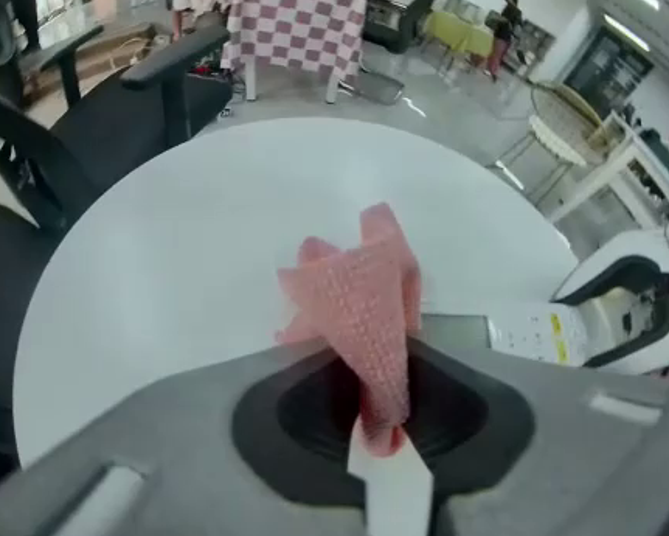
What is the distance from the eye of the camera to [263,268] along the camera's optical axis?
0.145 meters

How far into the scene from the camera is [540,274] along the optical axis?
0.170 m

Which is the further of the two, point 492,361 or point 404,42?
point 404,42

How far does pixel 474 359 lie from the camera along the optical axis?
2.88 inches

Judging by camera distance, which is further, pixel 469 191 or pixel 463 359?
pixel 469 191

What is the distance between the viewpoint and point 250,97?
116.7cm

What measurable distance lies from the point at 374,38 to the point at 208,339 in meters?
1.732

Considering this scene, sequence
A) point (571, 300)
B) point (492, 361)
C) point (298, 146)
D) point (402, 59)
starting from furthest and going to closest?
1. point (402, 59)
2. point (298, 146)
3. point (571, 300)
4. point (492, 361)

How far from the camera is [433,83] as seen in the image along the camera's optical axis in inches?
71.51

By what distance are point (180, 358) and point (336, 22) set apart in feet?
4.723

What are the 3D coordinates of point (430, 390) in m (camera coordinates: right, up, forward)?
(0.034, -0.048, 0.082)

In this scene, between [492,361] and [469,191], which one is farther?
[469,191]

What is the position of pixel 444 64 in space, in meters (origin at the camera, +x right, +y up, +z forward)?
(1.410, 2.708, 2.173)

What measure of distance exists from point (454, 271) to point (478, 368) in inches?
4.27

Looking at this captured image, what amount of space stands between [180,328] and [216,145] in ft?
0.461

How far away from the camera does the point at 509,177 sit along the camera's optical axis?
1.379 m

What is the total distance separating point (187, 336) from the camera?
0.124 meters

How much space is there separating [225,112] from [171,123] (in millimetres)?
988

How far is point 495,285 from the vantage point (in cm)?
16.2

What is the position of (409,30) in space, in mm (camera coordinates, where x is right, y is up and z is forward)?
(398, 1423, 920)

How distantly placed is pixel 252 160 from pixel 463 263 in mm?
185

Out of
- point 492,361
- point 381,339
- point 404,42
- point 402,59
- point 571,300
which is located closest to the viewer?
point 492,361

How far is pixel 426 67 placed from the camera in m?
1.977
